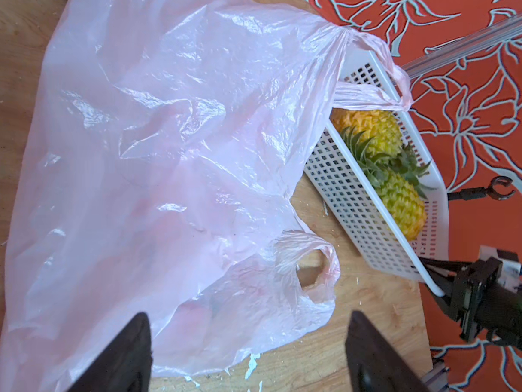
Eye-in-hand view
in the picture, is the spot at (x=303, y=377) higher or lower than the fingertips Lower.
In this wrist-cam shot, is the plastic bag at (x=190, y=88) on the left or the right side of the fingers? Left.
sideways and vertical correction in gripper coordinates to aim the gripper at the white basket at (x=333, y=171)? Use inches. Right by 4.7 inches, down by 4.0 inches.
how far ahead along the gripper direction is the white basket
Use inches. About 11.3 inches.
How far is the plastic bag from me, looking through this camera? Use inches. About 10.3 inches.
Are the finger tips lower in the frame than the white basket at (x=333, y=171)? Yes.
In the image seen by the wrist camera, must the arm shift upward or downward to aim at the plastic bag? Up.
